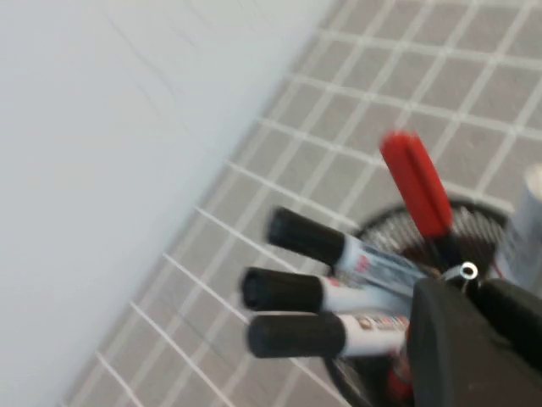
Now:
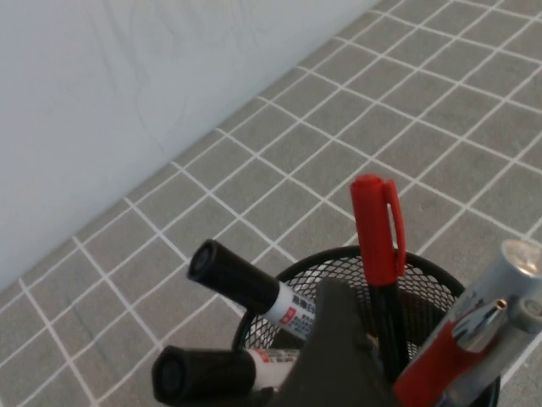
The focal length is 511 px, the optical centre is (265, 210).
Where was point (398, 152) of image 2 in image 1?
[435, 91]
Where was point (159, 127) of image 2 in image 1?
[207, 136]
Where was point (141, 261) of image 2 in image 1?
[226, 262]
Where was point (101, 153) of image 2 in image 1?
[164, 176]
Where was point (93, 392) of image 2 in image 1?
[217, 385]
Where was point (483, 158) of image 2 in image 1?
[522, 73]
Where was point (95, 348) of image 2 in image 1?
[209, 348]
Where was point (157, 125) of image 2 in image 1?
[205, 135]
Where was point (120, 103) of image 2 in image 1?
[167, 128]
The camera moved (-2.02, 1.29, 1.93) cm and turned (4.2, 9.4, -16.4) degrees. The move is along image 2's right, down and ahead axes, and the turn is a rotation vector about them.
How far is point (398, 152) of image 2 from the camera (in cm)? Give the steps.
Same point in image 1: (435, 91)
Lens distortion: small
With the camera's turn undone = (435, 91) rotated by (-4.2, -9.4, 16.4) degrees = (365, 172)
Disparity in x = 365 - 398 = -33 px
Pixels from centre = 365 - 265 = 100 px
Depth = (focal length × move right - pixels from centre × move ahead) / disparity = (511 × (-2.02) - 100 × 1.93) / (-33) = (-1032.22 - 193) / (-33) = -1225.22 / (-33) = 37.1 cm
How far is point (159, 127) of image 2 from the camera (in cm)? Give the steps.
Same point in image 1: (207, 136)
Lens distortion: small
With the camera's turn undone = (207, 136) rotated by (-4.2, -9.4, 16.4) degrees = (141, 146)
Disparity in y = 146 - 127 = 19 px
Pixels from centre = 146 - 210 = -64 px
Depth = (focal length × move down - pixels from centre × move ahead) / disparity = (511 × 1.29 - (-64) × 1.93) / 19 = (659.19 - (-123.52)) / 19 = 782.71 / 19 = 41.2 cm
